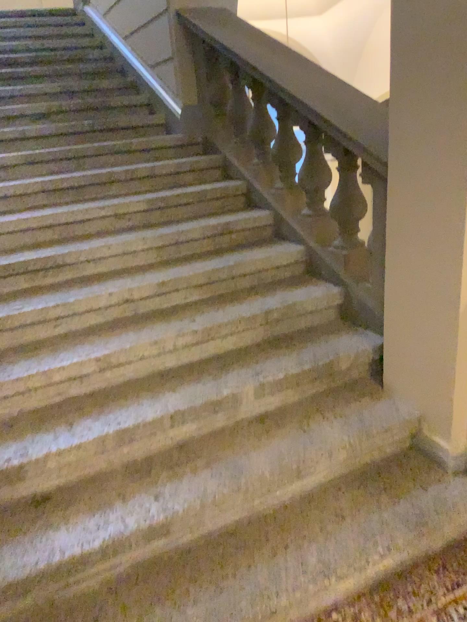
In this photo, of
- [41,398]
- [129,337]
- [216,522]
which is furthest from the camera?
[129,337]

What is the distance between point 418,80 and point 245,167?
5.64ft

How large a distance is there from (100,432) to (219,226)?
1.54 meters

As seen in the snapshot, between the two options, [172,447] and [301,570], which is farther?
[172,447]

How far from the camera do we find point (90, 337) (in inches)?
90.7

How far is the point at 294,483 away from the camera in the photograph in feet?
5.89

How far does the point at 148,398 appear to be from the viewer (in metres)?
2.07

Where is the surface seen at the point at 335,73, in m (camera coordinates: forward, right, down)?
(2.76, 0.55, -1.23)

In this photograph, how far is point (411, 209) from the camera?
71.4 inches

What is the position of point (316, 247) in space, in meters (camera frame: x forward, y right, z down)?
(2.75, 0.44, -0.30)

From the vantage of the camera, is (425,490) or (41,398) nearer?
(425,490)

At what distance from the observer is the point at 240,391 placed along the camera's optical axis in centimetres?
206

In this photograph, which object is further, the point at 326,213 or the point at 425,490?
the point at 326,213

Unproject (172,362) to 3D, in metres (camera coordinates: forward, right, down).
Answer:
(2.23, -0.26, 0.25)

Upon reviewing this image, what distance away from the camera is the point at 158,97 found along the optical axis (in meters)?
3.87

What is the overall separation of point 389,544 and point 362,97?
1955 millimetres

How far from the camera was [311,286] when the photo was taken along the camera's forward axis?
2652 millimetres

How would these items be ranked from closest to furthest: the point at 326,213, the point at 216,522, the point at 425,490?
the point at 216,522 → the point at 425,490 → the point at 326,213

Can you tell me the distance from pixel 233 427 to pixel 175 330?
501 millimetres

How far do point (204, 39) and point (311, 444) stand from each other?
2.69 metres

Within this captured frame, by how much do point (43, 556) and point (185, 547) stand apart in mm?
433

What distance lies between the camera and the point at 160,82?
150 inches

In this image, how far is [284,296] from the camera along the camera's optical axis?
2.56 metres
